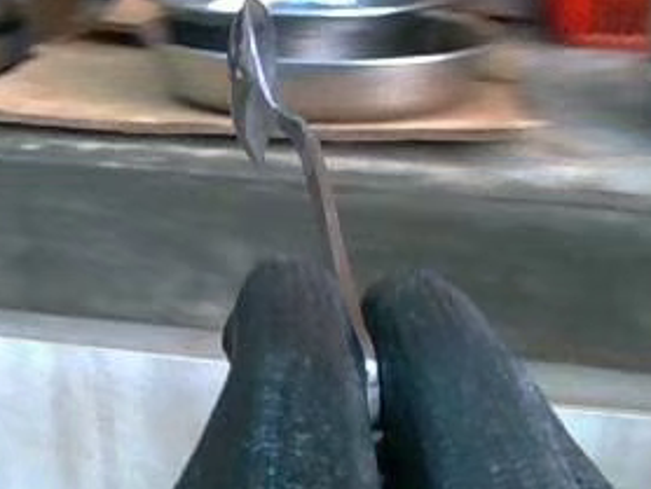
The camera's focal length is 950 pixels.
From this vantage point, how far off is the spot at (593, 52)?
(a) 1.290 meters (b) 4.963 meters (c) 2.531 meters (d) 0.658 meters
(d) 0.658 meters
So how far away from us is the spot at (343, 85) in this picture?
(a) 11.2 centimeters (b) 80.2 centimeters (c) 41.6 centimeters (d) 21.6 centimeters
(c) 41.6 centimeters
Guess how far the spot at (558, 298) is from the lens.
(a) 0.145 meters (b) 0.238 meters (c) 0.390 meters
(c) 0.390 meters
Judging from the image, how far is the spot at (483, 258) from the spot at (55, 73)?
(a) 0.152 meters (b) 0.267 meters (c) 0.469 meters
(b) 0.267 meters
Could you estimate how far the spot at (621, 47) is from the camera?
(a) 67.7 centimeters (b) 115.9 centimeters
(a) 67.7 centimeters
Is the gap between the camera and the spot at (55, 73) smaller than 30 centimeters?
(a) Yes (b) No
(b) No
